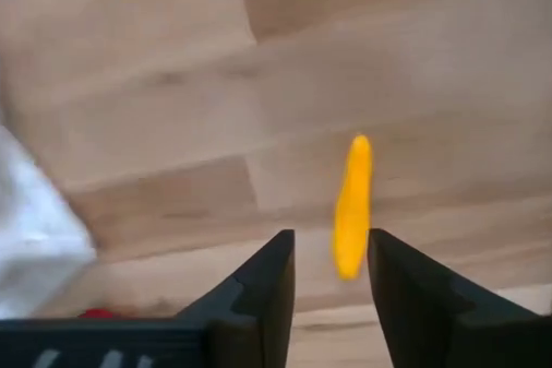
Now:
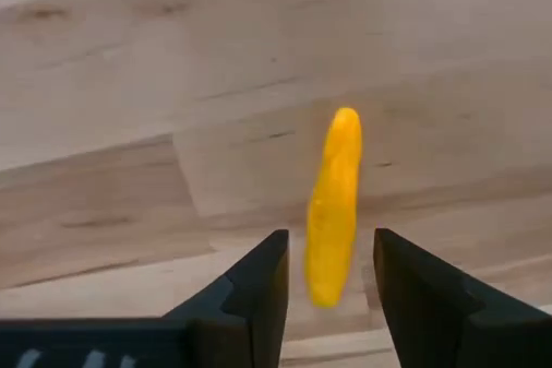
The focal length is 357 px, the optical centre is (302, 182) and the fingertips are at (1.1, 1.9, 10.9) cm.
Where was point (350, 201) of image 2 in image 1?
[365, 202]
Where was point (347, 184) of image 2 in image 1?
[362, 189]
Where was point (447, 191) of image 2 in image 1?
[438, 195]
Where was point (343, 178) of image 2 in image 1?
[359, 185]
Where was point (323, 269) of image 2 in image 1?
[346, 250]
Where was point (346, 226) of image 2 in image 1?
[362, 220]
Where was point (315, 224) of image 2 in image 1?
[340, 218]
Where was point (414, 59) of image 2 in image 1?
[412, 104]
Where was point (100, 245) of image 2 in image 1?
[189, 230]
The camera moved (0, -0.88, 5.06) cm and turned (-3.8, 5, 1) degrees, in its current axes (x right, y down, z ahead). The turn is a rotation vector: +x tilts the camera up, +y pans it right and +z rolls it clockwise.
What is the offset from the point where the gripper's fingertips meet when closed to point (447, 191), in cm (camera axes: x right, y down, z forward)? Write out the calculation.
In image 1: (438, 195)
Lens distortion: small
Corrected for the turn = (438, 195) rotated by (3.8, -5, -1) degrees = (403, 169)
Disparity in x = 403 - 447 = -44 px
Pixels from centre = 403 - 302 = 101 px
Depth = (focal length * move right - pixels from centre * move ahead) / disparity = (357 * 0 - 101 * 5.06) / (-44) = (0 - 511.06) / (-44) = -511.06 / (-44) = 11.6 cm
Right of the camera = (x - centre x) * depth / focal length = (447 - 302) * 11.6 / 357 = 4.7 cm
Down from the camera = (y - centre y) * depth / focal length = (191 - 182) * 11.6 / 357 = 0.3 cm
From the fingertips = (right, down, depth) - fingertips = (4.7, 0.3, 11.6) - (1.1, 1.9, 10.9) = (3.6, -1.6, 0.7) cm
Between the fingers? maybe
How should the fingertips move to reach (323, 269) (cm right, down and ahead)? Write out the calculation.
In image 1: (346, 250)
Lens distortion: small
Corrected for the turn = (346, 250) rotated by (3.8, -5, -1) degrees = (315, 225)
Disparity in y = 225 - 269 = -44 px
Pixels from centre = 225 - 182 = 43 px
Depth = (focal length * move down - pixels from centre * move ahead) / disparity = (357 * (-0.88) - 43 * 5.06) / (-44) = (-314.16 - 217.58) / (-44) = -531.74 / (-44) = 12.1 cm
Right of the camera = (x - centre x) * depth / focal length = (323 - 302) * 12.1 / 357 = 0.7 cm
Down from the camera = (y - centre y) * depth / focal length = (269 - 182) * 12.1 / 357 = 2.9 cm
From the fingertips = (right, down, depth) - fingertips = (0.7, 2.9, 12.1) - (1.1, 1.9, 10.9) = (-0.4, 1.0, 1.2) cm
Between the fingers? maybe
